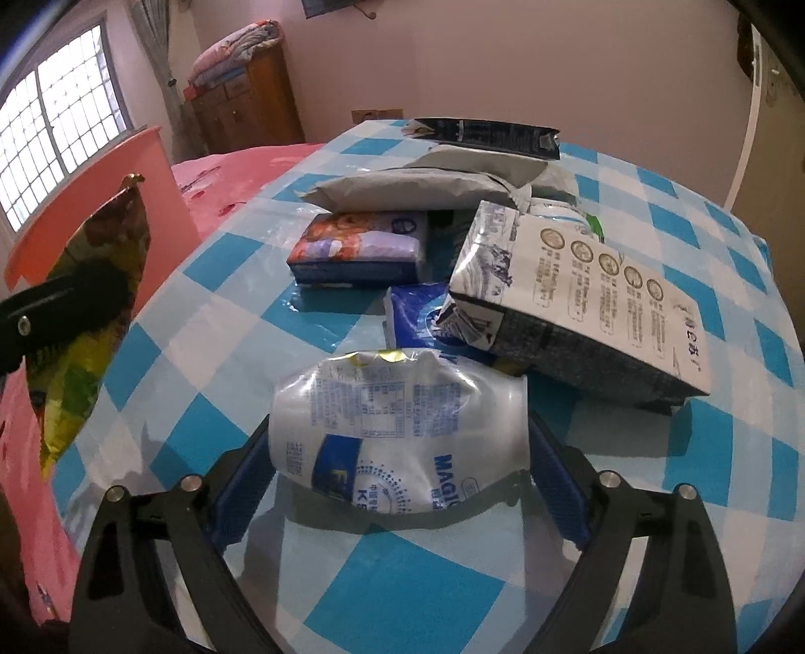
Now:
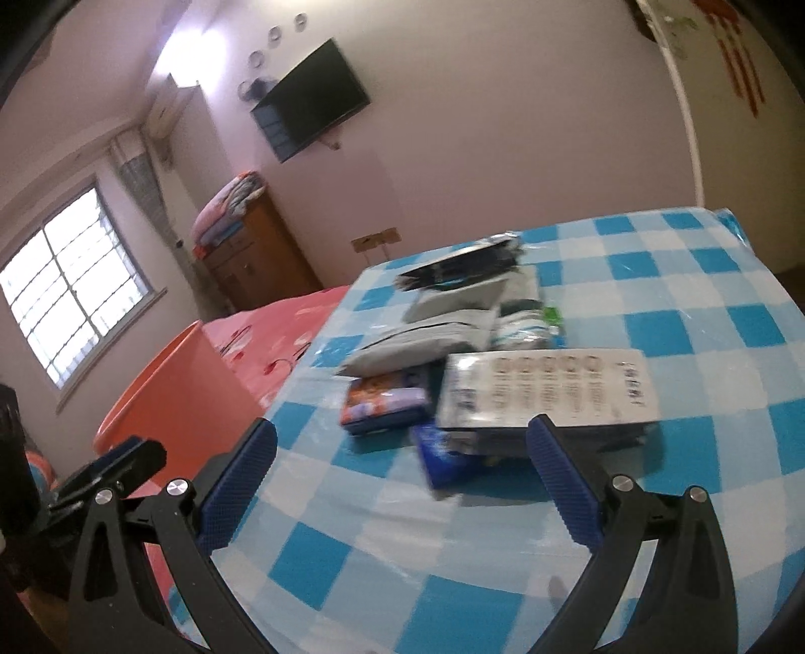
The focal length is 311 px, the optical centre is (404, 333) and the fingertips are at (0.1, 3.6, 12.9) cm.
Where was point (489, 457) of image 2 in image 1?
[507, 361]
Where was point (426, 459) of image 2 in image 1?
[400, 339]
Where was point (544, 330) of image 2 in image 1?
[590, 230]
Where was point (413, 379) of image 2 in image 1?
[407, 226]
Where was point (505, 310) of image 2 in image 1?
[540, 194]
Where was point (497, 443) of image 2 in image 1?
[528, 344]
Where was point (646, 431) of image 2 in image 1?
[683, 403]
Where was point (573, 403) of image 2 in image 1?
[635, 328]
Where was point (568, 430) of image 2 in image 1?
[629, 361]
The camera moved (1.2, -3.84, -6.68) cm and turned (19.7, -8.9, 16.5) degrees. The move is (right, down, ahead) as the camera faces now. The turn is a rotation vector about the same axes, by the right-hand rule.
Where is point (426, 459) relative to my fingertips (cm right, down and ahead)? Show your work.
In image 1: (400, 339)
Lens distortion: small
Corrected for the turn = (400, 339) rotated by (-19.7, 8.9, -16.5) degrees = (468, 444)
Shift in x = 468 - 426 = 42 px
Pixels from centre = 468 - 404 = 64 px
Depth = (focal length × move right - pixels from centre × move ahead) / shift = (311 × 1.2 - 64 × (-6.68)) / 42 = (373.2 - (-427.52)) / 42 = 800.72 / 42 = 19.1 cm
Right of the camera ≈ 1.4 cm
Down from the camera ≈ 8.2 cm
From the fingertips = (right, down, depth) - fingertips = (1.4, 8.2, 19.1) - (0.1, 3.6, 12.9) = (1.3, 4.6, 6.2) cm
If I closed now, would that point be between the fingertips? no
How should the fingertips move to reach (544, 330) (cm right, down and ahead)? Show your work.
In image 1: (590, 230)
Lens distortion: too large to triangulate
Depth ≈ 21.8 cm
Right of the camera ≈ 10.6 cm
Down from the camera ≈ -0.2 cm
From the fingertips = (right, down, depth) - fingertips = (10.6, -0.2, 21.8) - (0.1, 3.6, 12.9) = (10.5, -3.8, 8.9) cm
If I closed now, would that point be between the fingertips? no
